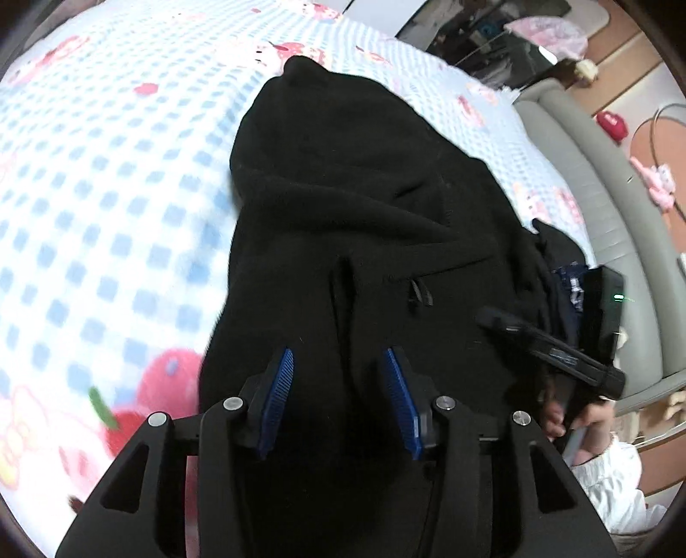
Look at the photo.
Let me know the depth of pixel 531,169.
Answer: The estimated depth of pixel 531,169 from the camera is 63.8 centimetres.
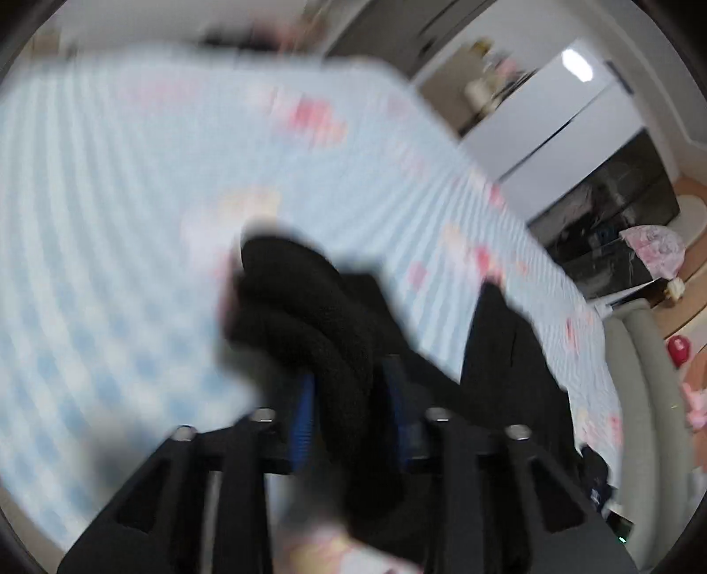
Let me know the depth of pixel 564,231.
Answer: The estimated depth of pixel 564,231 from the camera is 158.0 centimetres.
